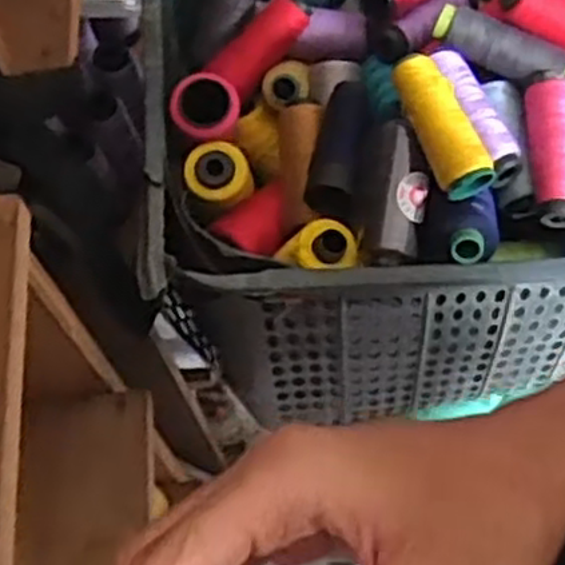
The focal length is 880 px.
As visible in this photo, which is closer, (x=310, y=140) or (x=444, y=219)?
(x=444, y=219)

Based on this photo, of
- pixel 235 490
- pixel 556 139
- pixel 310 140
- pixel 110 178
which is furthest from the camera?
pixel 110 178

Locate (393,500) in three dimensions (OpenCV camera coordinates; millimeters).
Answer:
(29, 55, 238)

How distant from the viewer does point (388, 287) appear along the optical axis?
65.3 cm

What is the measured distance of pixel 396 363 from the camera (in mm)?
774

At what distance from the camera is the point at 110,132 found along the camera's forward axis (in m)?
0.81

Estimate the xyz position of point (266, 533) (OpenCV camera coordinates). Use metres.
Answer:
(-0.002, 0.062, 0.241)

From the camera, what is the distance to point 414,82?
624 mm

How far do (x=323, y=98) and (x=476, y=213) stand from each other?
0.605 feet

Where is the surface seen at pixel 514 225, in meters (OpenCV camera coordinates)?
(0.184, -0.044, 0.689)

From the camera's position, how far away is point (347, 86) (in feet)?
2.34

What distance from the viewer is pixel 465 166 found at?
0.61 metres

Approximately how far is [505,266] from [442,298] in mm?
66

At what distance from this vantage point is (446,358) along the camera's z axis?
0.77 metres

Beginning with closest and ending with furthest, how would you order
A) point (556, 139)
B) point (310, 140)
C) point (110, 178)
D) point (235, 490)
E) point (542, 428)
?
1. point (235, 490)
2. point (542, 428)
3. point (556, 139)
4. point (310, 140)
5. point (110, 178)

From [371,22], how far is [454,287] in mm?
240

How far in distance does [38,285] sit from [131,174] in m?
0.21

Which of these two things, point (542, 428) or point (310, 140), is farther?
point (310, 140)

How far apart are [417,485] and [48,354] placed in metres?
0.56

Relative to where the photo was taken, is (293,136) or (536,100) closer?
(536,100)

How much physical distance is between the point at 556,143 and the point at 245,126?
28.6cm

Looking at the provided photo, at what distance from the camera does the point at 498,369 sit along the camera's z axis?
0.80 metres

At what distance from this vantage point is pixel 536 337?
2.442ft
